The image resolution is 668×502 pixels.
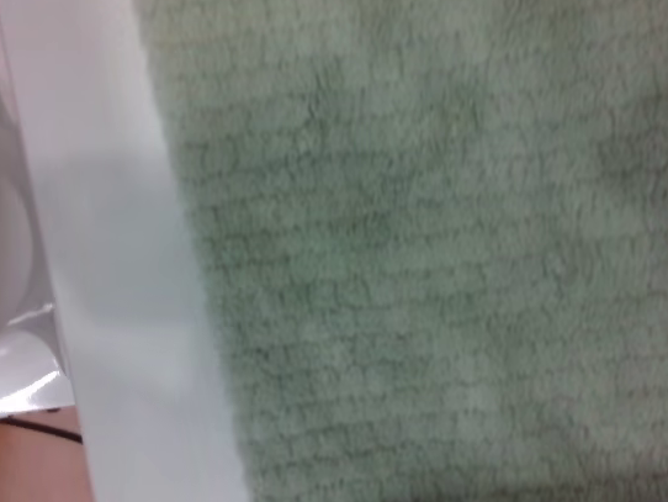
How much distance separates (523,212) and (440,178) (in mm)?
25

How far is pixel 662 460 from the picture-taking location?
8.40 inches

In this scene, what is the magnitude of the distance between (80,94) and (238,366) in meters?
0.090

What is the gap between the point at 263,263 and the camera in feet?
0.699

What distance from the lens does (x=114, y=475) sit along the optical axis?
0.236 m

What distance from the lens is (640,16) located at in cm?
19.5

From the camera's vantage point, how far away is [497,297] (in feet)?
0.685

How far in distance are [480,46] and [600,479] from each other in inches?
5.00

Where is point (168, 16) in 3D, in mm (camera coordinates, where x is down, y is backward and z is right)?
(-64, -206, -45)

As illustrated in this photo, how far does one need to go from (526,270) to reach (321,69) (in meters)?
0.079

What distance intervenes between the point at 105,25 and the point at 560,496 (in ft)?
0.611

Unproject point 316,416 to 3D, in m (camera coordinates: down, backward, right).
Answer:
(0.049, -0.218, -0.005)

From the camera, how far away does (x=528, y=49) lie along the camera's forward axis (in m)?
0.198

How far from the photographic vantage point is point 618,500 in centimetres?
21.5

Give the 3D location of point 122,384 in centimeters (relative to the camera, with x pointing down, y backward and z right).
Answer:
(4.1, -23.0, -6.5)

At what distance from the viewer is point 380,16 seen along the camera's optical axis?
0.655 feet

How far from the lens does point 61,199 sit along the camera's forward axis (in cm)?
22.1

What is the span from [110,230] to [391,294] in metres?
0.085
